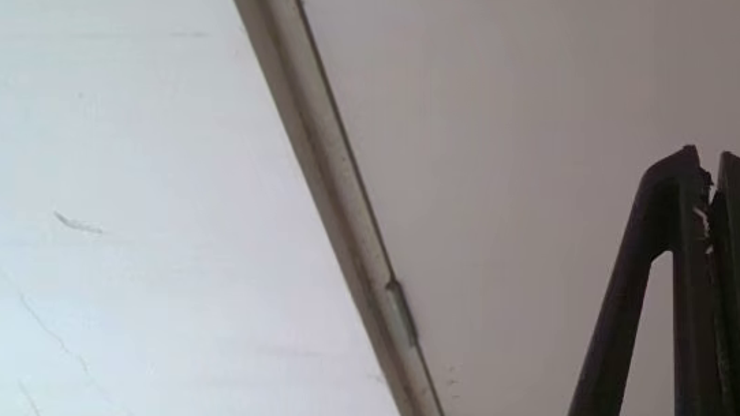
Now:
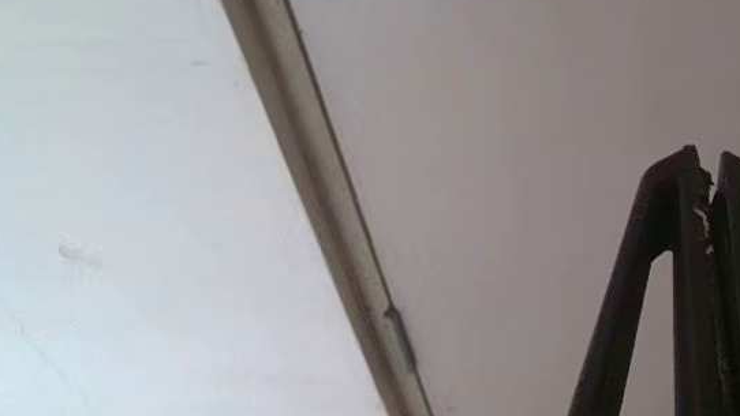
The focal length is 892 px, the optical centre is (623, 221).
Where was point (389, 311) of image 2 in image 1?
[391, 284]
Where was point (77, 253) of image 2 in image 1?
[76, 222]
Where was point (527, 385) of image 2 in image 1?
[529, 359]
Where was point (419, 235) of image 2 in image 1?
[421, 207]
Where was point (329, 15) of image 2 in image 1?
out of view
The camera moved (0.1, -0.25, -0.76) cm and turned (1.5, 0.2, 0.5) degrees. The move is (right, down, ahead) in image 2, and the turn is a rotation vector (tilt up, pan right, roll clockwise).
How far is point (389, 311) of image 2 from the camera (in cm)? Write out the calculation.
Match in image 1: (391, 284)
Lens distortion: small
Without the rotation = (391, 284) rotated by (-1.5, -0.2, -0.5) degrees = (388, 310)
Parallax in x = 388 − 389 = -1 px, too small to triangulate
Estimated depth ≈ 81.6 cm
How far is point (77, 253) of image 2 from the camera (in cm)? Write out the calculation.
Match in image 1: (76, 222)
Lens distortion: small
Without the rotation = (76, 222) rotated by (-1.5, -0.2, -0.5) degrees = (72, 250)
Parallax in x = 72 − 77 = -5 px, too small to triangulate
Estimated depth ≈ 71.8 cm
